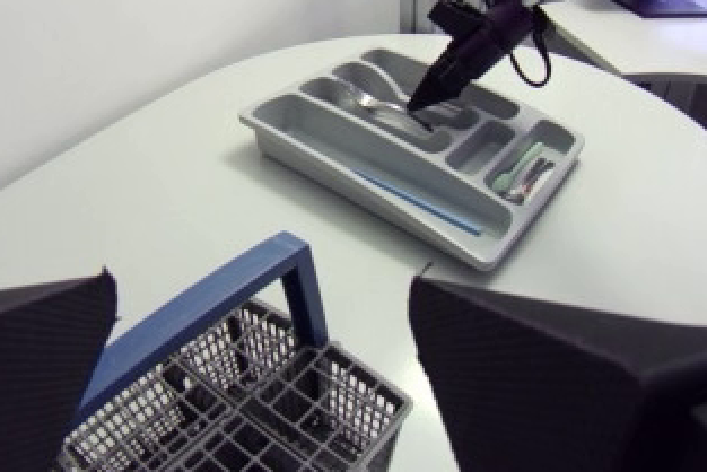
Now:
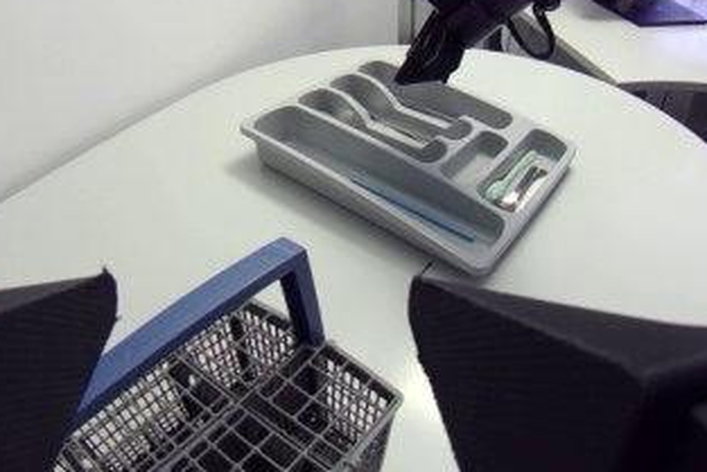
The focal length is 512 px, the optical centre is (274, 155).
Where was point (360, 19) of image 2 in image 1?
[360, 6]
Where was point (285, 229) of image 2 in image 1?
[287, 222]
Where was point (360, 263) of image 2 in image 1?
[364, 257]
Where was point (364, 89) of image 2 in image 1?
[367, 77]
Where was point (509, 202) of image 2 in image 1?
[516, 194]
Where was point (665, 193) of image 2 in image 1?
[674, 186]
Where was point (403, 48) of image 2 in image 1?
[405, 38]
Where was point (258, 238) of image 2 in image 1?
[258, 232]
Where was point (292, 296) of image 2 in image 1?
[294, 295]
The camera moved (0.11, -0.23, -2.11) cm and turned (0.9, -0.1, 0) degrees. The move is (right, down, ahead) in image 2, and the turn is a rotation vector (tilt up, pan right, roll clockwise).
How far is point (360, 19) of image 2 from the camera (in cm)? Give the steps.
Same point in image 1: (360, 6)
Lens distortion: small
Without the rotation = (360, 6) rotated by (-0.9, 0.1, 0) degrees = (361, 15)
Shift in y = 15 − 19 = -4 px, too small to triangulate
Depth by eye ≈ 125.0 cm
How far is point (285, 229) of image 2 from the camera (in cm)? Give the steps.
Same point in image 1: (287, 222)
Lens distortion: small
Without the rotation = (287, 222) rotated by (-0.9, 0.1, 0) degrees = (288, 230)
Shift in x = 288 − 285 = 3 px, too small to triangulate
Depth by eye ≈ 57.5 cm
